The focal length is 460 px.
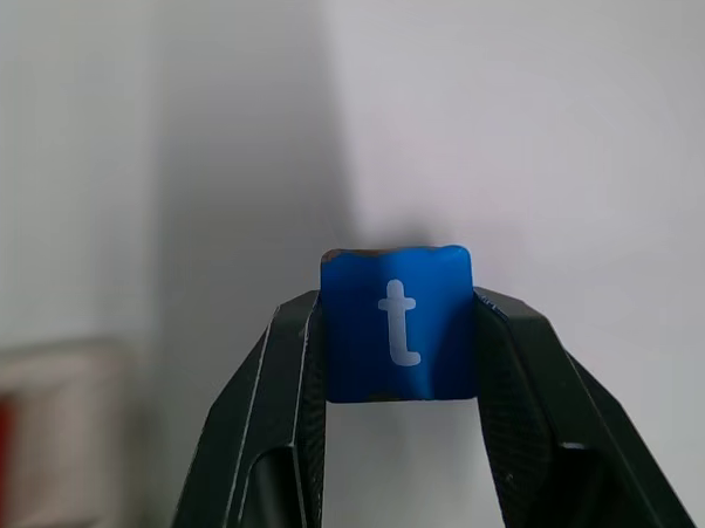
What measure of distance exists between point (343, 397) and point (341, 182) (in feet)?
0.199

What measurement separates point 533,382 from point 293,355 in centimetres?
3.5

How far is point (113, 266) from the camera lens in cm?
12.7

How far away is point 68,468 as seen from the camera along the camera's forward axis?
0.110 m

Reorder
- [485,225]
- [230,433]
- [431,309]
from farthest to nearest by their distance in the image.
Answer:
[485,225], [431,309], [230,433]

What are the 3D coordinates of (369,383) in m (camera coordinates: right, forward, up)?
(0.003, 0.090, -0.023)

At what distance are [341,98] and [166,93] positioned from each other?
53 mm

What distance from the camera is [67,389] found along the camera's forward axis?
4.56 inches

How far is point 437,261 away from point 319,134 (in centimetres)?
6.0

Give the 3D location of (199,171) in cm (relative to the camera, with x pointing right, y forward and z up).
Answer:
(-4.4, 13.2, 2.6)

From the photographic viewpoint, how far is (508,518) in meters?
0.072

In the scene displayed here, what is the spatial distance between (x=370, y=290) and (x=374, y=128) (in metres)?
0.058

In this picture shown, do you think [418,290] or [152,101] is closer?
[418,290]

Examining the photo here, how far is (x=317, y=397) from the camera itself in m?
0.077

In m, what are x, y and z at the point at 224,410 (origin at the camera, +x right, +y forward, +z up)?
(-0.018, 0.064, -0.020)

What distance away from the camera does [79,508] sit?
0.109 meters

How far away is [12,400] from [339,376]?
8.7 cm

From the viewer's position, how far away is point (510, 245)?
11.6cm

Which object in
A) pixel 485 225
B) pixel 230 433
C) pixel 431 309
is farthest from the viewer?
pixel 485 225

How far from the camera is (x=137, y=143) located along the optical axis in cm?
13.6

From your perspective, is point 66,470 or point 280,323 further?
point 66,470

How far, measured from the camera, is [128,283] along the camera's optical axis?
0.410 ft
